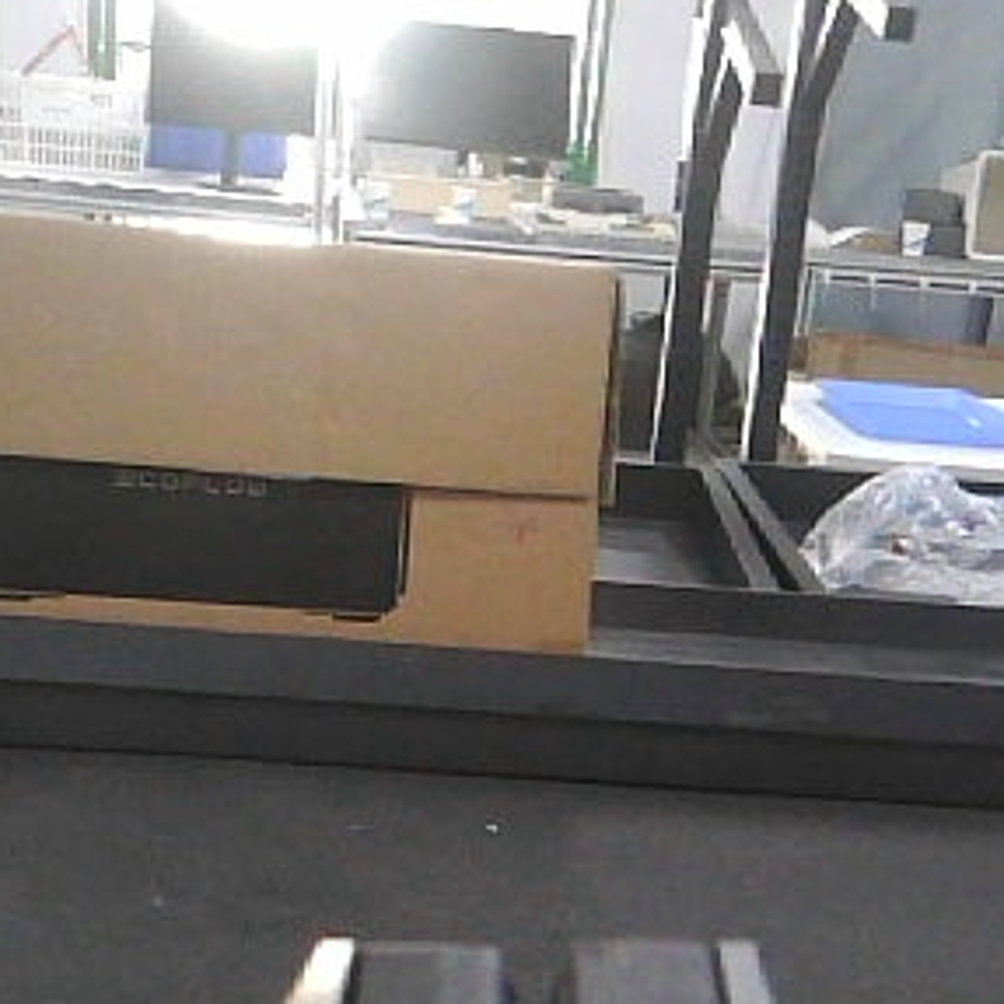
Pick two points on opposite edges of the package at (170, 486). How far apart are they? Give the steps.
True size ≈ 21.7 cm
Endpoints: (161, 621), (188, 240)
Size in pixels = √((188 − 161)² + (621 − 240)²) = 382 px
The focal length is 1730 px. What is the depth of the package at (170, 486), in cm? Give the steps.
Depth = focal length × true size ÷ size in pixels = 1730 × 21.7 ÷ 382 = 98.3 cm
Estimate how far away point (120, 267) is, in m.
0.958
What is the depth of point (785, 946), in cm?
84.2
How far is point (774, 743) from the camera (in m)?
1.016
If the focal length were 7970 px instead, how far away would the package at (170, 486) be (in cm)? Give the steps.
Depth = focal length × true size ÷ size in pixels = 7970 × 21.7 ÷ 382 = 452.7 cm
